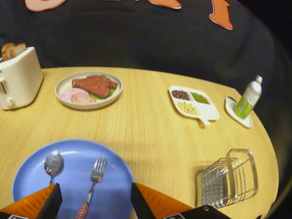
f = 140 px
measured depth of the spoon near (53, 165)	0.19 meters.
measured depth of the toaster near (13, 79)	0.24 meters.
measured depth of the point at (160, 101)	0.44 meters.
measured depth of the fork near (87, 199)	0.17 meters.
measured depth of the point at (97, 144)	0.24 meters.
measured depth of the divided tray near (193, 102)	0.45 meters.
